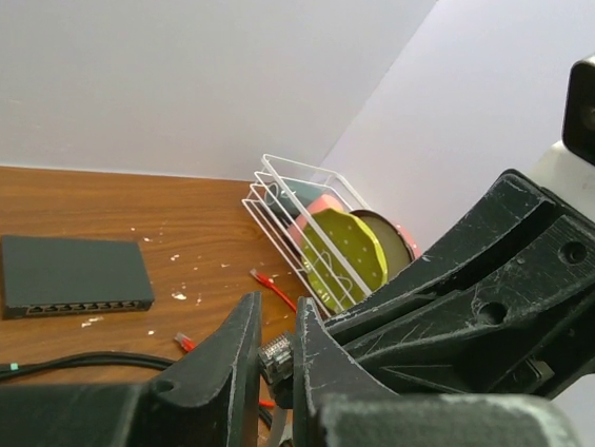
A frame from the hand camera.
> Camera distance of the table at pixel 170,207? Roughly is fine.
72 centimeters
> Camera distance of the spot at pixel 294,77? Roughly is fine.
79 centimeters
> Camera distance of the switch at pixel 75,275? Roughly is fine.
48 centimeters
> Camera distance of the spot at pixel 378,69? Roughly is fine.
92 centimeters
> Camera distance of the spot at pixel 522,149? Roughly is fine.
77 centimeters
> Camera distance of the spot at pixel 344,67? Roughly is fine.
86 centimeters
